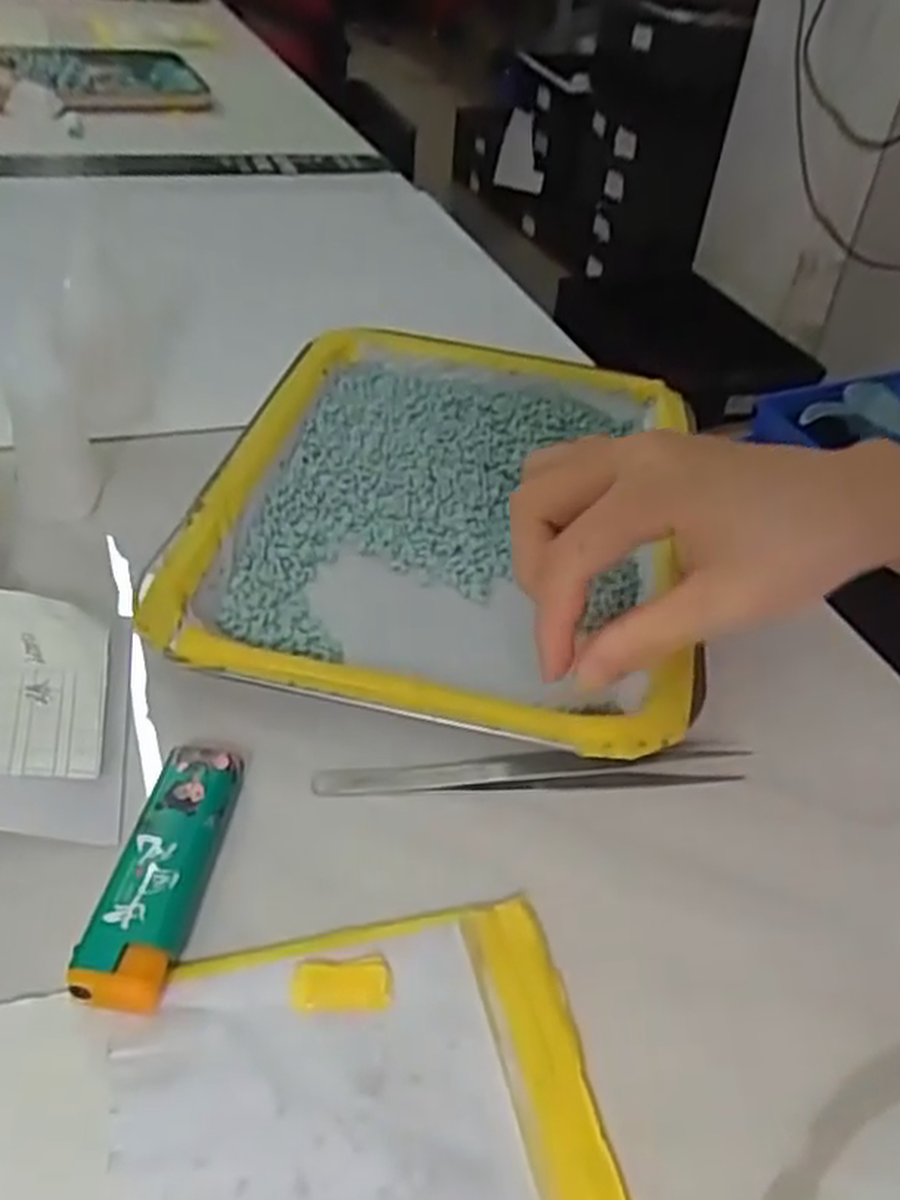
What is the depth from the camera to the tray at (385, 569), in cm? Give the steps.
Edge pixels: (142, 579), (703, 700)
Physical size across the view ≈ 23.7 cm
Size in pixels = √((703 - 142)² + (700 - 579)²) = 574 px
Focal length ≈ 960 px
Depth = focal length × physical size / size in pixels = 960 × 23.7 / 574 = 39.6 cm
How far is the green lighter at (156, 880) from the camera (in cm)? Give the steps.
Edge pixels: (225, 749), (101, 1006)
Physical size across the view ≈ 7.7 cm
Size in pixels = √((225 - 101)² + (1006 - 749)²) = 285 px
Depth = focal length × physical size / size in pixels = 960 × 7.7 / 285 = 25.9 cm
